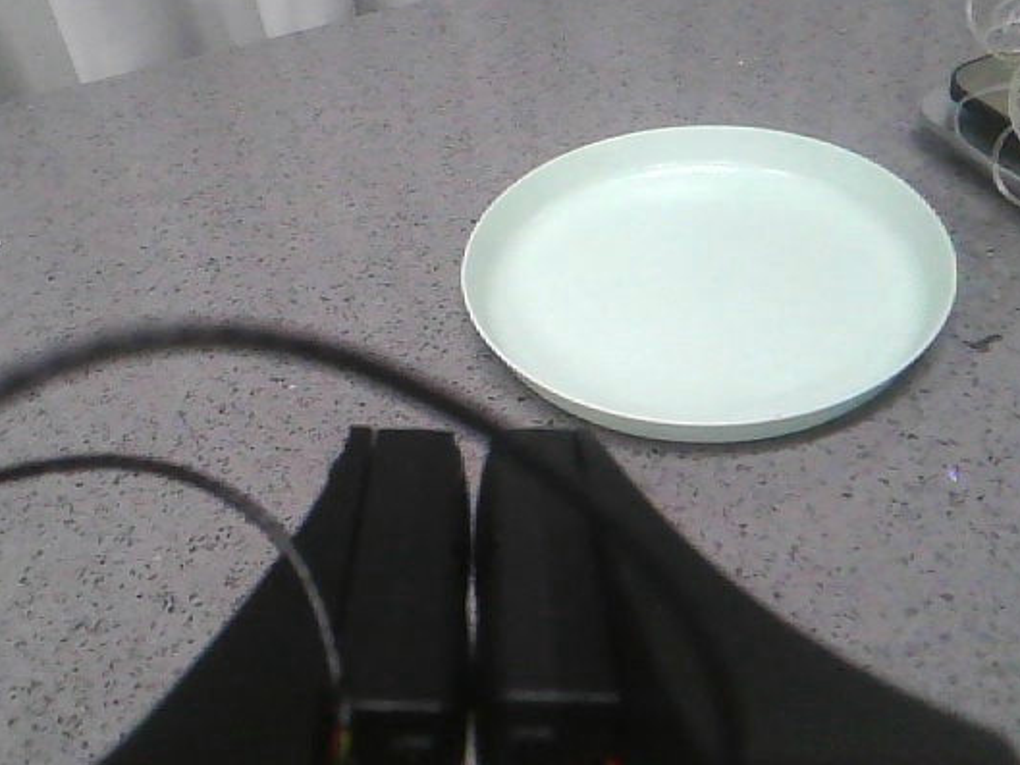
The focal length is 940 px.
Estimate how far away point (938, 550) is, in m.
0.277
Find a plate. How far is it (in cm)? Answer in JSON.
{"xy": [700, 284], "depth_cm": 37.5}
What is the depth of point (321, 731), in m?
0.068
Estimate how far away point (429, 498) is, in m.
0.099
